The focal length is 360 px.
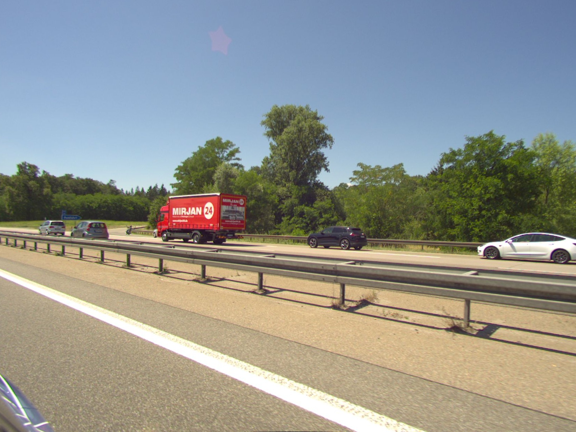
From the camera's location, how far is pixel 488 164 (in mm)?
25843

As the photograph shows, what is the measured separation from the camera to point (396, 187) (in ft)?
101

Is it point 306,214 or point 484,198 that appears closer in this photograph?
point 484,198

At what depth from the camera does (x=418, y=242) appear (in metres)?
24.5

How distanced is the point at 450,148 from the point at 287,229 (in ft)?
64.2

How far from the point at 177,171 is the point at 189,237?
146ft

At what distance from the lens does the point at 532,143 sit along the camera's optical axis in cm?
2530

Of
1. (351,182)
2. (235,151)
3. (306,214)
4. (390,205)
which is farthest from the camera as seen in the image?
(306,214)

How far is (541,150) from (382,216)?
12.8m

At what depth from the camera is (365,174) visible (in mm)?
33903

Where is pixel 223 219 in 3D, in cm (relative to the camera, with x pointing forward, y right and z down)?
(2546, -454, 24)

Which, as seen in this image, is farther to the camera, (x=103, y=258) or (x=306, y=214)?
(x=306, y=214)

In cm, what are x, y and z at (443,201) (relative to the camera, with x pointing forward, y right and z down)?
(2772, 1212, -108)

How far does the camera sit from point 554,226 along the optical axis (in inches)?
880

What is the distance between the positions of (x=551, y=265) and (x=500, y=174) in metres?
10.0

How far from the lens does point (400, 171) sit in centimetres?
2962

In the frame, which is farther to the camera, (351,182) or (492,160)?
(351,182)

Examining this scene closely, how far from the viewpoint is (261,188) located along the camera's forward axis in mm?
47834

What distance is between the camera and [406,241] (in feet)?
101

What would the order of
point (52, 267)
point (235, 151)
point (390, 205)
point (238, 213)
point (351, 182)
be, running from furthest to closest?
1. point (235, 151)
2. point (351, 182)
3. point (390, 205)
4. point (238, 213)
5. point (52, 267)

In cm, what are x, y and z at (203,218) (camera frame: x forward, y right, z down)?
(2707, -636, 21)

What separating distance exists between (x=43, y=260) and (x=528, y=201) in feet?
92.9

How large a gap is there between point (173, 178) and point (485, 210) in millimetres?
57694
